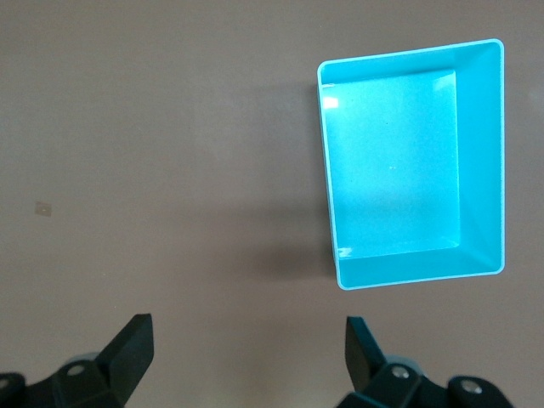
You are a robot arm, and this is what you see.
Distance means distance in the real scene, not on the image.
The distance of the spot at column 343, row 52 from the spot at column 97, row 189 is about 18 inches.
The distance separating the spot at column 164, row 296 and the spot at column 427, row 355 is roughly 20 inches.
The distance from the camera to the spot at column 287, row 201 is 22 inches.
The spot at column 343, row 52 is at a depth of 20 inches.
The depth of the spot at column 164, row 296 minus the depth of the spot at column 247, row 36 comes out to 3 inches.
